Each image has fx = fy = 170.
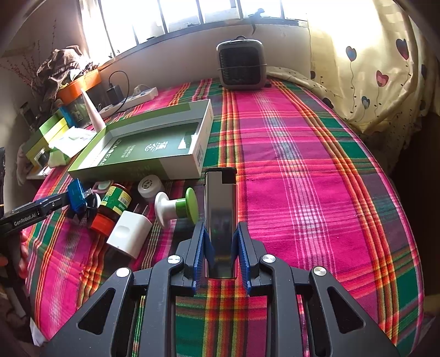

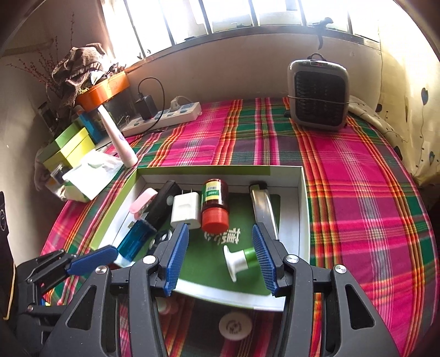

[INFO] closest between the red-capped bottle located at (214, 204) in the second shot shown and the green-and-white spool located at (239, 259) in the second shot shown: green-and-white spool
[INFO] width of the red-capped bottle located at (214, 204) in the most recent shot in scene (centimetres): 2.7
